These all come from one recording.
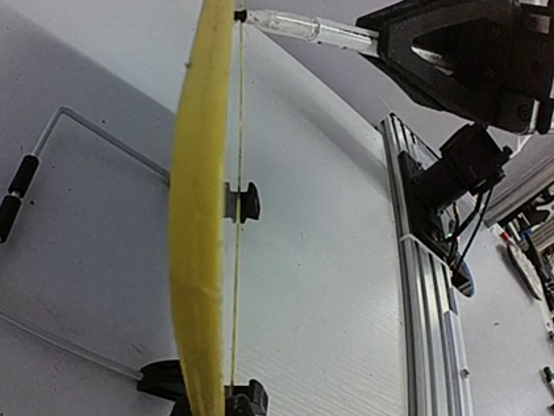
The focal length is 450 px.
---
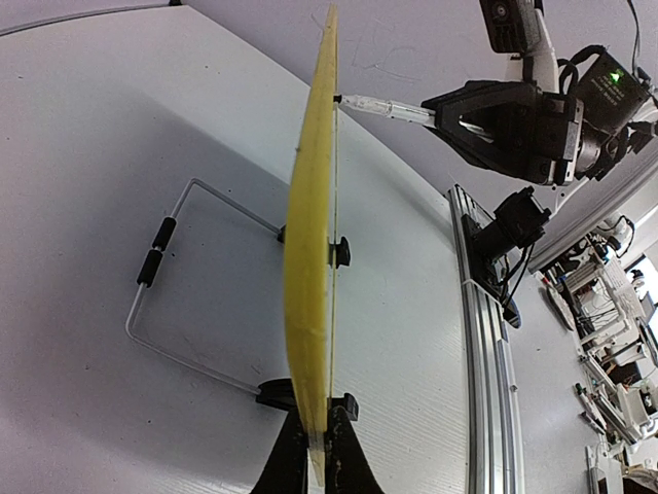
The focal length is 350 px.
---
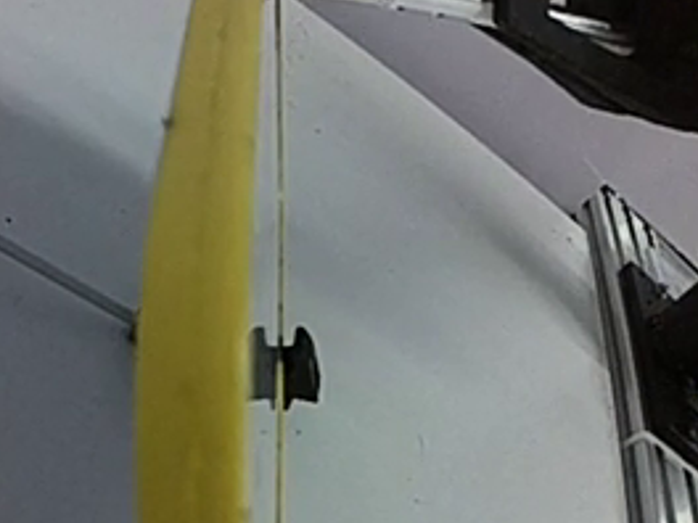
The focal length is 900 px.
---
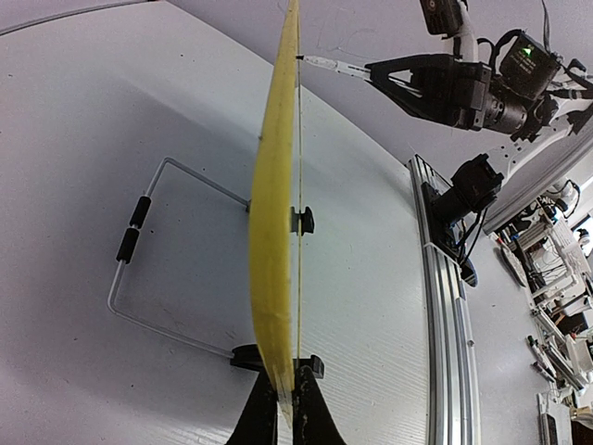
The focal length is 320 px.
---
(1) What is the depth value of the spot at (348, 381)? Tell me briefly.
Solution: Around 25.9cm.
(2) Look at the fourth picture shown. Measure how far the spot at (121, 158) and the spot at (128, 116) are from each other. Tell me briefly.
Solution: Somewhere around 6.8cm.
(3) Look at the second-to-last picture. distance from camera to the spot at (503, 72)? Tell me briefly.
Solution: I'd estimate 71.6cm.
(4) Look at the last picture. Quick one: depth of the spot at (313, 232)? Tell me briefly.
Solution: Roughly 35.7cm from the viewpoint.
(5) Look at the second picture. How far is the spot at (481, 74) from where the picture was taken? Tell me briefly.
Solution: Somewhere near 58.4cm.
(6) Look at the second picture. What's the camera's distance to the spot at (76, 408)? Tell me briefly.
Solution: About 14.8cm.
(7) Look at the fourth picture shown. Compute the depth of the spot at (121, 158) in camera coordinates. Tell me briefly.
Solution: Depth: 26.9cm.
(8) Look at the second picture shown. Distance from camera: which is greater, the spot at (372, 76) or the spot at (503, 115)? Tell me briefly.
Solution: The spot at (372, 76) is deeper.
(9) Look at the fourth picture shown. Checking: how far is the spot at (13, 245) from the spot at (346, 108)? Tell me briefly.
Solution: Best guess: 64.9cm.
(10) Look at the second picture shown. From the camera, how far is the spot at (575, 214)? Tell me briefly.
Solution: Approximately 67.9cm.
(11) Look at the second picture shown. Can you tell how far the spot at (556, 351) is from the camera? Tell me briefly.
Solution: It's 61.3cm away.
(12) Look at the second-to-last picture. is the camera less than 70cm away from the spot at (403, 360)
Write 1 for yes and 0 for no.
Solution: 1
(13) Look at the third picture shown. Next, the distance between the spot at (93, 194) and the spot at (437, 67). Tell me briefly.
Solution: Roughly 41.5cm in a straight line.
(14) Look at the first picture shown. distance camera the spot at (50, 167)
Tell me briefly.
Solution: 26.0cm, roughly.
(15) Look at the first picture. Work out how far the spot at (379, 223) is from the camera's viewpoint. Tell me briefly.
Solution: Looks like 53.0cm.
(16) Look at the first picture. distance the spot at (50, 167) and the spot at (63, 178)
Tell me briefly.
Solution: Best guess: 1.1cm.
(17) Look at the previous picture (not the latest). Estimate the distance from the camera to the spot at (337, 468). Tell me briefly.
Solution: The spot at (337, 468) sits about 34.2cm away.
